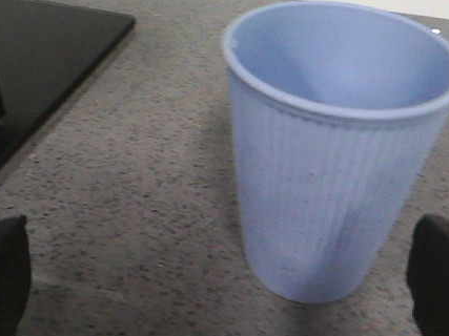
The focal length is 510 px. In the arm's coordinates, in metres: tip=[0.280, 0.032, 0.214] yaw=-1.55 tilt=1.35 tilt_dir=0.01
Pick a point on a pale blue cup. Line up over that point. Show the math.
Pale blue cup: pixel (340, 146)
Where the gripper would land: below the picture
Error right in the picture ≈ 0.034 m
Error up in the picture ≈ 0.040 m
Picture right, in the arm's axes = (cos(yaw), sin(yaw)) = (cos(-1.55), sin(-1.55)) = (0.021, -1.000)
Picture up, in the arm's axes = (-sin(yaw), cos(yaw)) = (1.000, 0.021)
Move = error right × picture right + error up × picture up = 0.034 × (0.021, -1.000) + 0.040 × (1.000, 0.021) = (0.041, -0.033) m
Target = tip + move = (0.280, 0.032) + (0.041, -0.033) = (0.321, -0.001) m
Distance to move = √(0.041² + (-0.033)²) = 0.053 m
Lined up before moving (within 0.02 m)? 0.053 ≥ 0.02, so no
